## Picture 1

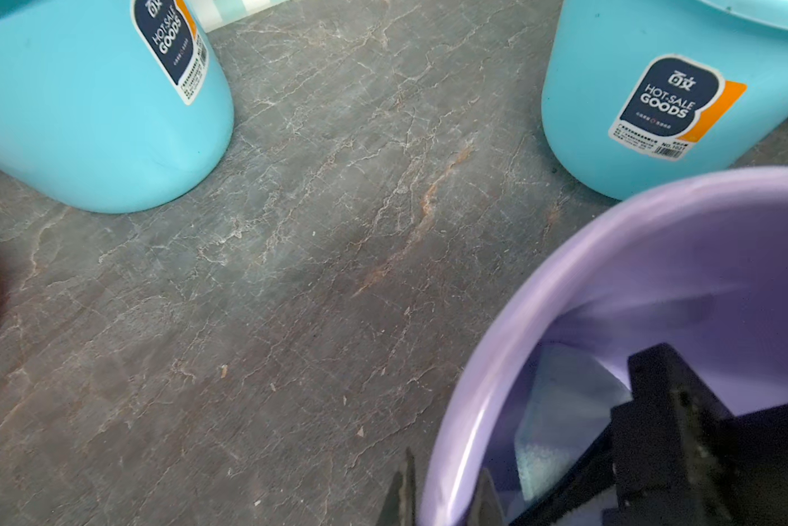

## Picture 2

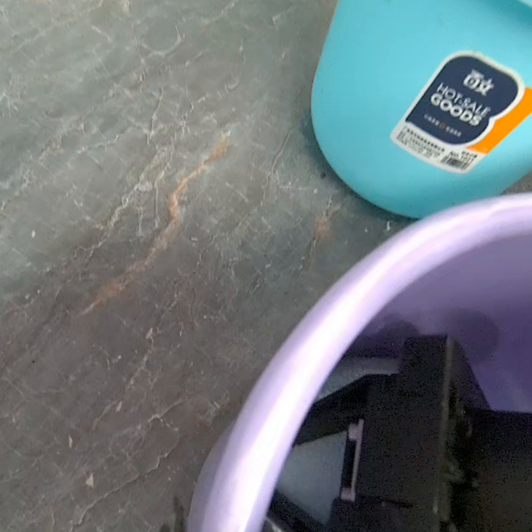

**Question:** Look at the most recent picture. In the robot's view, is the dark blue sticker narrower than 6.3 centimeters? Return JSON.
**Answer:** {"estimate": true}

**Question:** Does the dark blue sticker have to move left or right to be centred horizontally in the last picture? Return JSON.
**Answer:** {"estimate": "left"}

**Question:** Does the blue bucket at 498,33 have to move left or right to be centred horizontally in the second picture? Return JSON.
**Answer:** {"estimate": "left"}

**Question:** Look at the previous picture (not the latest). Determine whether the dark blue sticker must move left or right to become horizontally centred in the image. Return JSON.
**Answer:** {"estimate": "left"}

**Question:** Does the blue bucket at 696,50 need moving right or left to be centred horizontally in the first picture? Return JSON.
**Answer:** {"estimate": "left"}

